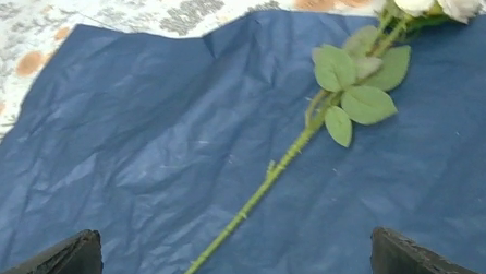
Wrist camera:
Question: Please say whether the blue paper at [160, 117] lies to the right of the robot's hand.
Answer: No

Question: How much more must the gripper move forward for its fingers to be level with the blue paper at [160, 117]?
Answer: About 248 mm, forward only.

